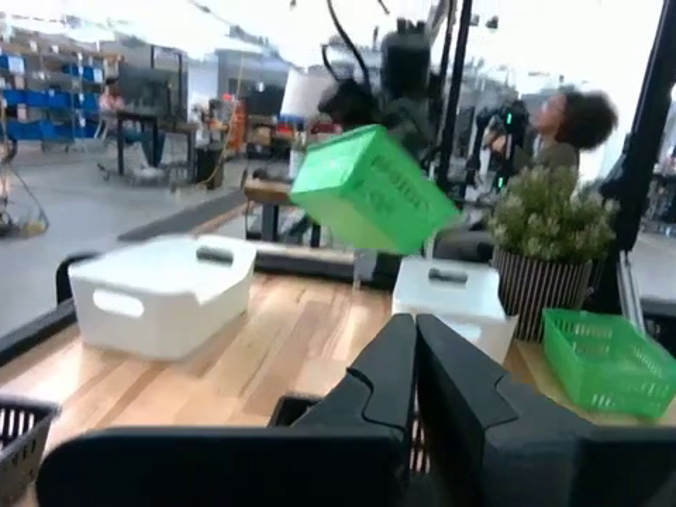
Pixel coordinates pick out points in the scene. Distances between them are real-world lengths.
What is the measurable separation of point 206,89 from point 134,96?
75.1 cm

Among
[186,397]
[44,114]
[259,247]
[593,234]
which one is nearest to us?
[186,397]

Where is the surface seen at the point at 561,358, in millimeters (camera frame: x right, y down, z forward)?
(259, 122, 506)

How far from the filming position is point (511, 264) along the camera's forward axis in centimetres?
59.2

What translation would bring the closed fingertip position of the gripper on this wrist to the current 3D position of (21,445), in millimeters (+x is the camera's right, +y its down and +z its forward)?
(-212, 98, 186)

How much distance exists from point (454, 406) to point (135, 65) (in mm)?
5639

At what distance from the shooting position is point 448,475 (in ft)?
0.242

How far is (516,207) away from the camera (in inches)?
23.07

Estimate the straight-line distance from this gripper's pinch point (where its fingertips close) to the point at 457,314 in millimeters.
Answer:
383

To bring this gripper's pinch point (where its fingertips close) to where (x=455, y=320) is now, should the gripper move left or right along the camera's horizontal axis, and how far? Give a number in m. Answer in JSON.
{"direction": "right", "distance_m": 0.106}

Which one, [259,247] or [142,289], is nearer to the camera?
[142,289]

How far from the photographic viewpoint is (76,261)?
25.65 inches

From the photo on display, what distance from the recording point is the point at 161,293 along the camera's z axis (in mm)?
468

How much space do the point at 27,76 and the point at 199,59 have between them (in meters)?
1.567

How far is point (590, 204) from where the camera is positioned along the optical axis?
1.829 ft

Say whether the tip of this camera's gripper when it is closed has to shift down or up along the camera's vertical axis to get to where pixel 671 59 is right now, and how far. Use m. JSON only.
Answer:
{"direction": "up", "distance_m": 0.298}

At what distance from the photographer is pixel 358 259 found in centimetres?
82.8

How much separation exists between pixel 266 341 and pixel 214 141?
487.8cm

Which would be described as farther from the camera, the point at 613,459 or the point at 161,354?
the point at 161,354

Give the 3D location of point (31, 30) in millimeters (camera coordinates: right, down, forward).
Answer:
(-2842, -2082, 4508)

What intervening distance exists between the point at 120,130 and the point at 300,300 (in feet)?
16.869

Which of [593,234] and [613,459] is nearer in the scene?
[613,459]

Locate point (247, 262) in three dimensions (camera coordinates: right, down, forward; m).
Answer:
(-0.122, 0.013, 0.637)

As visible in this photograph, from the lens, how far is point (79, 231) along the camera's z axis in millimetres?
3652

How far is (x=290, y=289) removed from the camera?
0.730 meters

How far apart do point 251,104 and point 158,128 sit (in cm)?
103.9

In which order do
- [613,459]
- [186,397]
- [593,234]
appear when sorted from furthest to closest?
[593,234] → [186,397] → [613,459]
